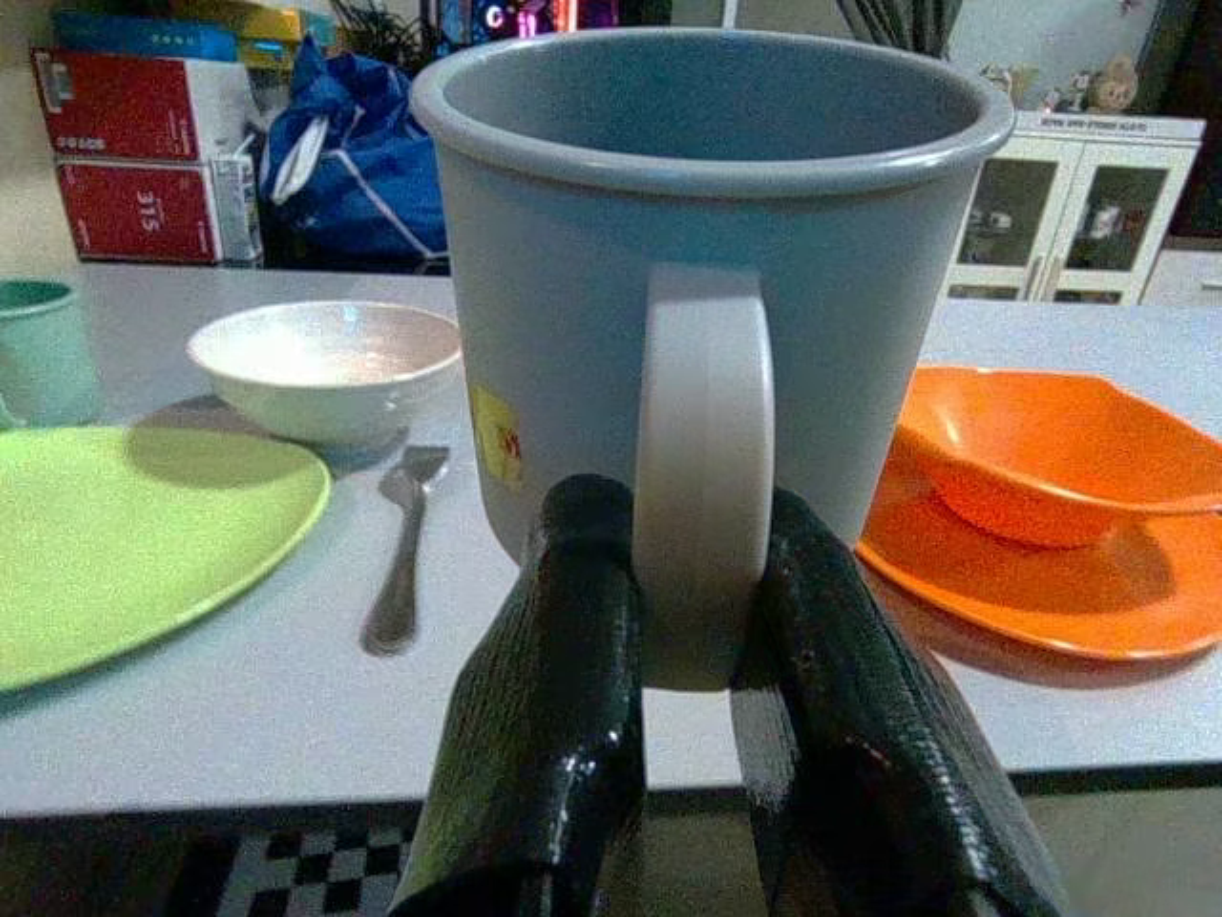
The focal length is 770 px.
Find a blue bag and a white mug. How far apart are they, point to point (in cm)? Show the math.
Blue bag: pixel (350, 163), depth ≈ 88.7 cm
White mug: pixel (701, 220), depth ≈ 8.1 cm
Gap across the image ≈ 43.8 cm
Depth gap = 88.7 - 8.1 = 80.6 cm
Straight-line distance = √(gap across the image² + depth gap²) = √(43.8² + 80.6²) = 91.7 cm
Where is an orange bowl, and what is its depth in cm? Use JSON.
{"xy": [1045, 459], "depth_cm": 45.5}
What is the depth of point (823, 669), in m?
0.062
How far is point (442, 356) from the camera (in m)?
0.471
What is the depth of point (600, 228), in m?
0.085
